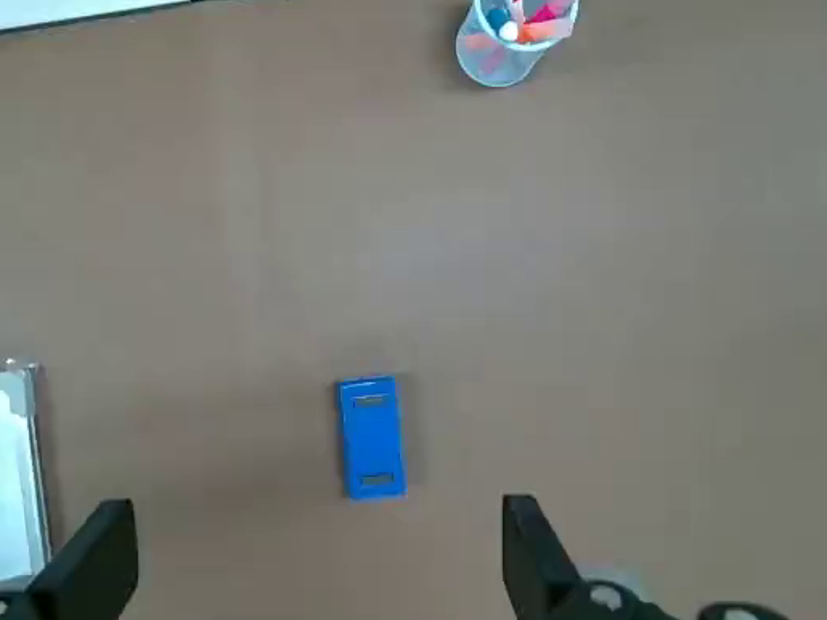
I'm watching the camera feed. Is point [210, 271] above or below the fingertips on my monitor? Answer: above
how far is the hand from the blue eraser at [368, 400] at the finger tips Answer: roughly 41.6 centimeters
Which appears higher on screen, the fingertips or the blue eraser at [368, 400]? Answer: the blue eraser at [368, 400]
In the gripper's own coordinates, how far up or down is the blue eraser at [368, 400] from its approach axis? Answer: down: 10.1 centimeters
